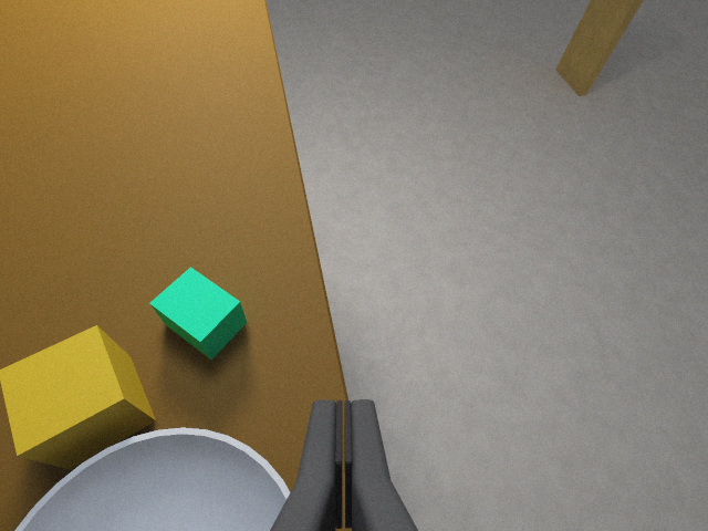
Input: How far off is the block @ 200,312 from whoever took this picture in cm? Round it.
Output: 24 cm
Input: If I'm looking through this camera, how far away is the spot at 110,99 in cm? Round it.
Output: 39 cm
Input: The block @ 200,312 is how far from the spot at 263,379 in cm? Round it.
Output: 6 cm
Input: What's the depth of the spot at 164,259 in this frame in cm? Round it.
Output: 29 cm
